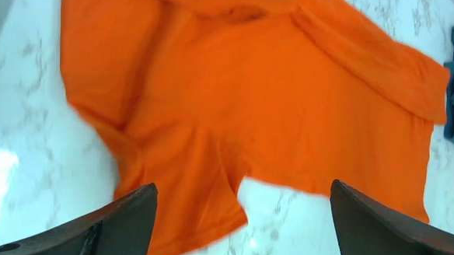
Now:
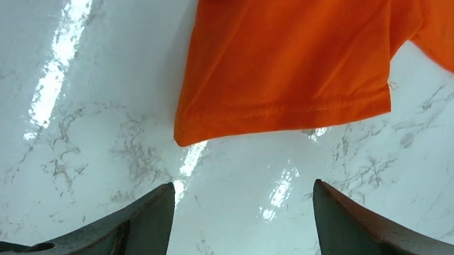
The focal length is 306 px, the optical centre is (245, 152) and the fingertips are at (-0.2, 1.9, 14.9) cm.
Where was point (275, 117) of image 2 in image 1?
[178, 247]
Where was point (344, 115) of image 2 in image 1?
[219, 234]
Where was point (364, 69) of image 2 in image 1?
[222, 204]
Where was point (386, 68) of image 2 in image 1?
[235, 200]
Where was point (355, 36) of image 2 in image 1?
[210, 188]
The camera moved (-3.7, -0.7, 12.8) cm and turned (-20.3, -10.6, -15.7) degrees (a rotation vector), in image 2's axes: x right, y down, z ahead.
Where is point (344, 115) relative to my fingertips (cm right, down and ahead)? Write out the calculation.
In image 1: (219, 234)
Lens distortion: small
With the camera's turn undone = (219, 234) rotated by (20.3, 10.6, 15.7) degrees = (270, 123)
Shift in x = 270 − 344 = -74 px
Pixels from centre = 270 − 245 = 25 px
Depth = (focal length × move right − pixels from centre × move ahead) ÷ shift = (306 × (-3.7) − 25 × 12.8) ÷ (-74) = (-1132.2 − 320) ÷ (-74) = -1452.2 ÷ (-74) = 19.6 cm
Right of the camera = (x − centre x) × depth ÷ focal length = (344 − 245) × 19.6 ÷ 306 = 6.3 cm
Down from the camera = (y − centre y) × depth ÷ focal length = (115 − 152) × 19.6 ÷ 306 = -2.4 cm
Offset = (right, down, depth) − fingertips = (6.3, -2.4, 19.6) − (-0.2, 1.9, 14.9) = (6.5, -4.3, 4.7) cm
Would the fingertips close on that exact spot? no
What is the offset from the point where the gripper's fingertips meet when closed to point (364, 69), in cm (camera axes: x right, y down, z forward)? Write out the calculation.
In image 1: (222, 204)
Lens distortion: small
With the camera's turn undone = (222, 204) rotated by (20.3, 10.6, 15.7) degrees = (280, 95)
Shift in x = 280 − 364 = -84 px
Pixels from centre = 280 − 245 = 35 px
Depth = (focal length × move right − pixels from centre × move ahead) ÷ shift = (306 × (-3.7) − 35 × 12.8) ÷ (-84) = (-1132.2 − 448) ÷ (-84) = -1580.2 ÷ (-84) = 18.8 cm
Right of the camera = (x − centre x) × depth ÷ focal length = (364 − 245) × 18.8 ÷ 306 = 7.3 cm
Down from the camera = (y − centre y) × depth ÷ focal length = (69 − 152) × 18.8 ÷ 306 = -5.1 cm
Offset = (right, down, depth) − fingertips = (7.3, -5.1, 18.8) − (-0.2, 1.9, 14.9) = (7.5, -7.0, 3.9) cm
Would the fingertips close on that exact spot? no
